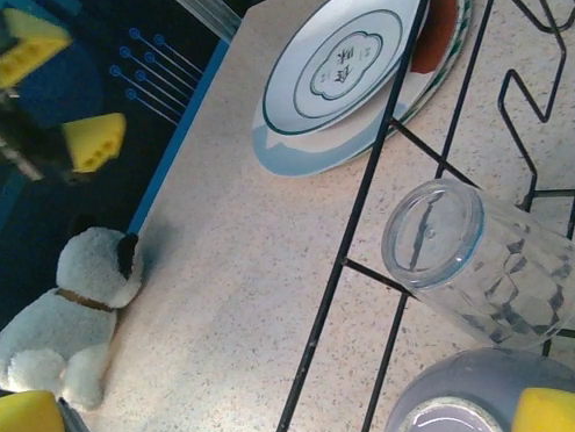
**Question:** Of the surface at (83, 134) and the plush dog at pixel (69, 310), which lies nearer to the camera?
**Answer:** The surface at (83, 134)

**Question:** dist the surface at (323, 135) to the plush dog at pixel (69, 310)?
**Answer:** Around 38.8 cm

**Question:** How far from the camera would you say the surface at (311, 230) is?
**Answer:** Around 43.4 cm

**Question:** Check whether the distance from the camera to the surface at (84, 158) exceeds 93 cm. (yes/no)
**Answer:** No

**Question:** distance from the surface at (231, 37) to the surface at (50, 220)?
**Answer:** Around 46.2 cm

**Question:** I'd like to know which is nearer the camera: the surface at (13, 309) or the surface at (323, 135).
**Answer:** The surface at (323, 135)

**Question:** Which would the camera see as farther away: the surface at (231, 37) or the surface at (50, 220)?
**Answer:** The surface at (231, 37)

